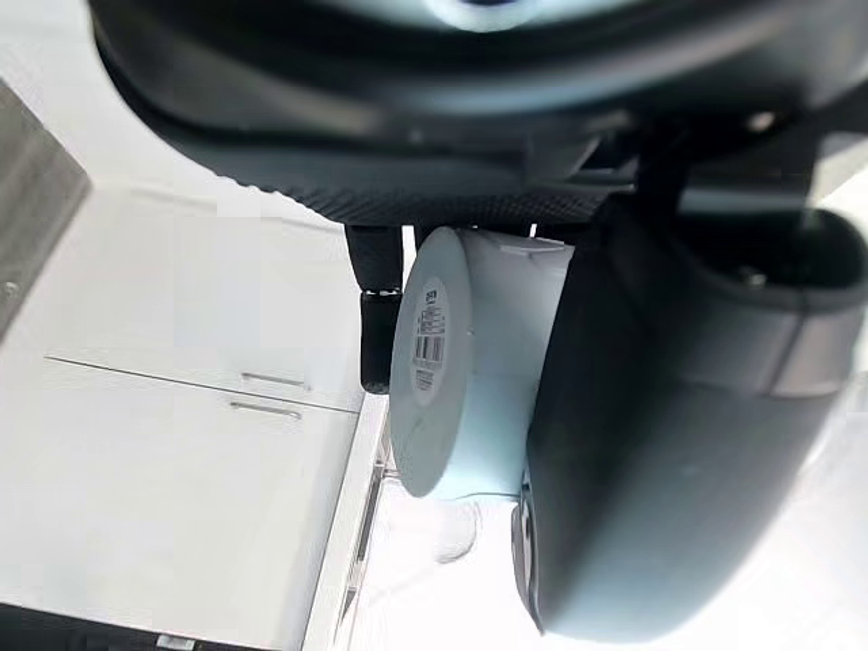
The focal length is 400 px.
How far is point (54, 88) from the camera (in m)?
0.675
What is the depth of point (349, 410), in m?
0.800
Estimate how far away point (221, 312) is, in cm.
83.8
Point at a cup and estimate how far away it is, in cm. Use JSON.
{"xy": [469, 365], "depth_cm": 7.0}
